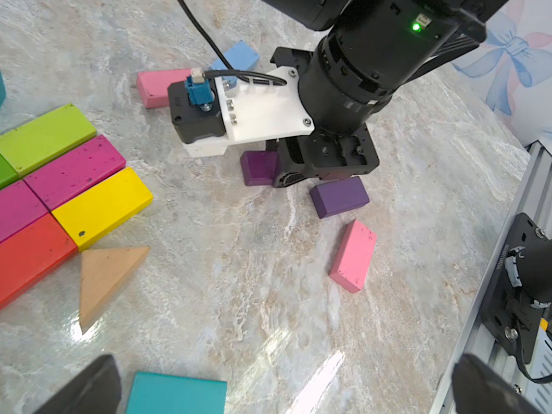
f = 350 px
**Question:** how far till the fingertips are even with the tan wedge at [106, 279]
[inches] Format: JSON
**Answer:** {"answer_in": 4.2}

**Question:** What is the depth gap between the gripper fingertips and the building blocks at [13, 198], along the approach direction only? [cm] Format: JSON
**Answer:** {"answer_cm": 13.4}

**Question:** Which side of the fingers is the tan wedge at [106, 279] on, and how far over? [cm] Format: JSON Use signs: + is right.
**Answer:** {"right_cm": -11.4}

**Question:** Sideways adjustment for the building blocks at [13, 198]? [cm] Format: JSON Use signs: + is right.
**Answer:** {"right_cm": -18.0}

